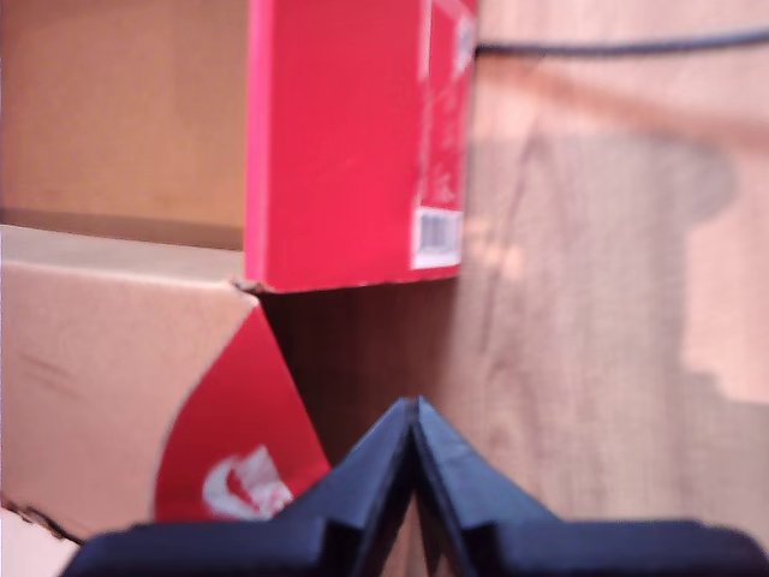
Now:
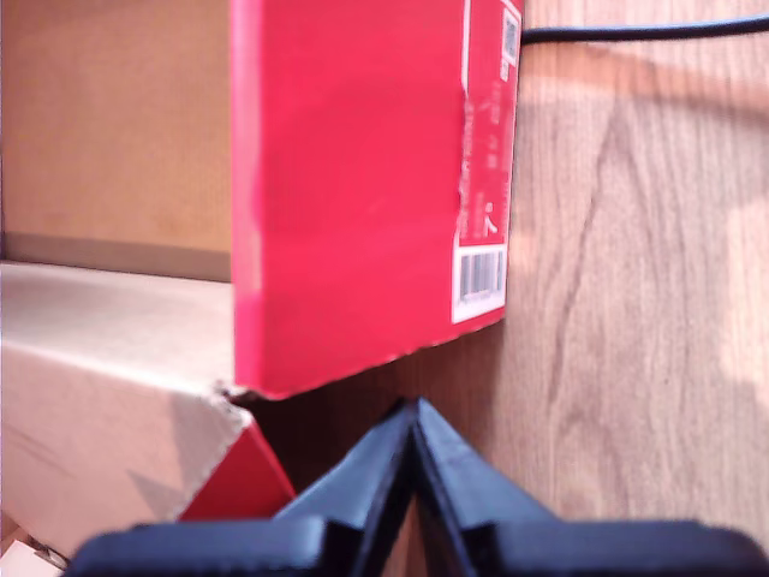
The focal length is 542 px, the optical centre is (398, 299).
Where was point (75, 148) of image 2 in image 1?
[75, 130]
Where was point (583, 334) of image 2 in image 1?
[510, 296]
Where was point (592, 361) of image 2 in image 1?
[516, 318]
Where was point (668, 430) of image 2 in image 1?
[572, 374]
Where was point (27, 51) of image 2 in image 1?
[33, 39]
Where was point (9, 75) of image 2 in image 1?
[14, 60]
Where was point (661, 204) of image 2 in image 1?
[572, 191]
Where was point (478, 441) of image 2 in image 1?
[425, 388]
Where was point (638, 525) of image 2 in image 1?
on the gripper
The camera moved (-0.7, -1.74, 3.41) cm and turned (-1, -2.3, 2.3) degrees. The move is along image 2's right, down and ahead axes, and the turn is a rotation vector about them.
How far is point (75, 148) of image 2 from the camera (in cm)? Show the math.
In image 1: (75, 130)
Lens distortion: small
Corrected for the turn = (75, 130) rotated by (1, 2.3, -2.3) degrees = (96, 136)
Disparity in x = 96 - 75 = 21 px
Pixels from centre = 96 - 398 = -302 px
Depth = (focal length · move right - pixels from centre · move ahead) / disparity = (542 · (-0.7) - (-302) · 3.41) / 21 = (-379.4 - (-1029.82)) / 21 = 650.42 / 21 = 31.0 cm
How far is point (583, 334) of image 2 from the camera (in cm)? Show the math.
In image 1: (510, 296)
Lens distortion: small
Corrected for the turn = (510, 296) rotated by (1, 2.3, -2.3) degrees = (533, 281)
Disparity in y = 281 - 334 = -53 px
Pixels from centre = 281 - 299 = -18 px
Depth = (focal length · move down - pixels from centre · move ahead) / disparity = (542 · (-1.74) - (-18) · 3.41) / (-53) = (-943.08 - (-61.38)) / (-53) = -881.7 / (-53) = 16.6 cm
